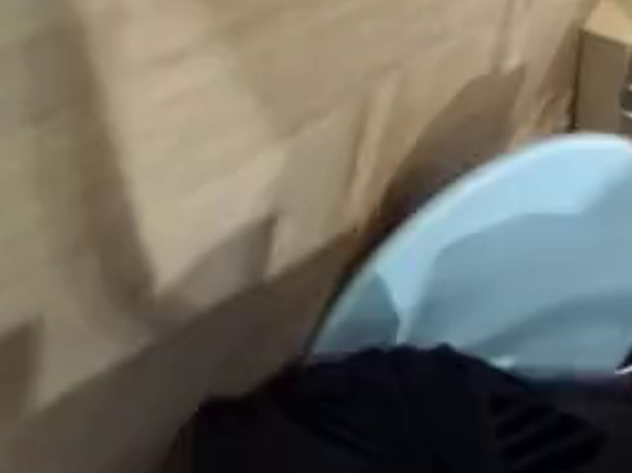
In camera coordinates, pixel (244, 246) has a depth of 135mm.
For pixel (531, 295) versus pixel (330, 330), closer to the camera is pixel (330, 330).
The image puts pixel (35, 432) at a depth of 102mm.
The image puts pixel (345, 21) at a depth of 131mm.
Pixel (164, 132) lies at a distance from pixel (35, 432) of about 38mm.
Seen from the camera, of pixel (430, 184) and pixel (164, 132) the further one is pixel (430, 184).
